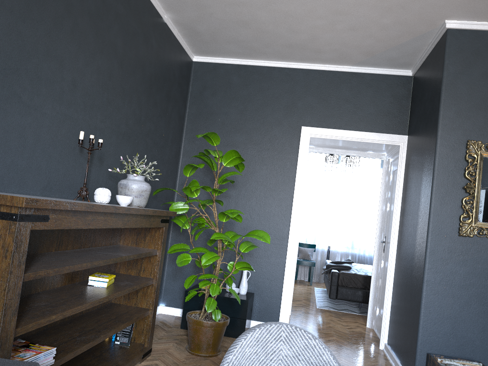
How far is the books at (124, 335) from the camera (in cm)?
335.3
